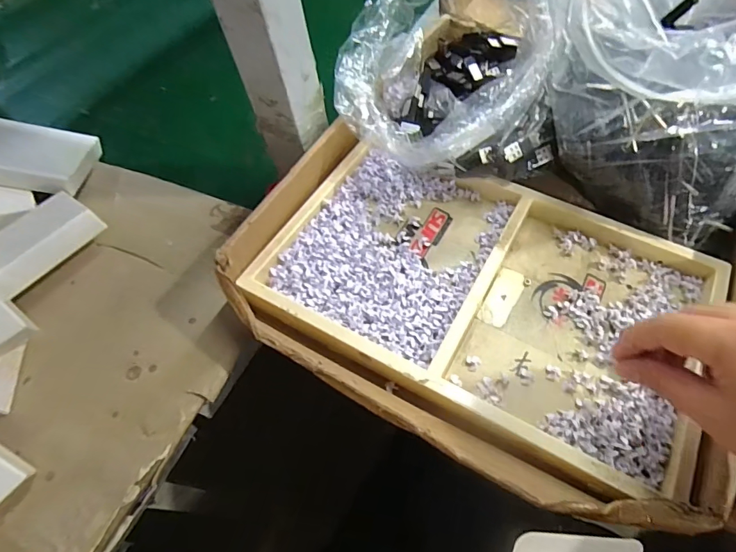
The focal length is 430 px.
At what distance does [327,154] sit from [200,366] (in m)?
0.199

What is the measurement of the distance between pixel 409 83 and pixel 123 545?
1.466 feet

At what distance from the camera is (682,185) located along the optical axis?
293mm

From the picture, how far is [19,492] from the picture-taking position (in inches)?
11.88

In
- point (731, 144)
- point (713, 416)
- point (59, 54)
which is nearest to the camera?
point (713, 416)

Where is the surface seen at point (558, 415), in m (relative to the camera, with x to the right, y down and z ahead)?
(0.128, 0.093, 0.271)

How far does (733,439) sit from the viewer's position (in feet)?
0.559

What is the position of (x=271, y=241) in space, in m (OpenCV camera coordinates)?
(-0.074, -0.027, 0.346)

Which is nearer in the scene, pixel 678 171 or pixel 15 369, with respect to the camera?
pixel 678 171

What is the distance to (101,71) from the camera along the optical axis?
1.991 feet

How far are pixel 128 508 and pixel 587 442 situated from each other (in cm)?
29.8

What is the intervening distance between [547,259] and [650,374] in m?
0.141

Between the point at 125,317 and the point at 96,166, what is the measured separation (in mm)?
181

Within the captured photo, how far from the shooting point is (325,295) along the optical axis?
0.329 m

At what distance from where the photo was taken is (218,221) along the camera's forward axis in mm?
409

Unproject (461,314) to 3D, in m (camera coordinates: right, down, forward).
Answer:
(0.068, 0.027, 0.301)

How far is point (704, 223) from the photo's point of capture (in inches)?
11.87

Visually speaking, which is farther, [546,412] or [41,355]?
[41,355]

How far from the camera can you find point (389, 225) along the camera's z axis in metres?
0.368

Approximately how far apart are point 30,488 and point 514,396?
0.325 m

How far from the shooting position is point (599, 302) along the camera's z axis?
0.310 m

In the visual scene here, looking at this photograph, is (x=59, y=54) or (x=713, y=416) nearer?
(x=713, y=416)

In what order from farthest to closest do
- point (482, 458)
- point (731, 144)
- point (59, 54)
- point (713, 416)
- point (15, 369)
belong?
point (59, 54)
point (15, 369)
point (731, 144)
point (482, 458)
point (713, 416)
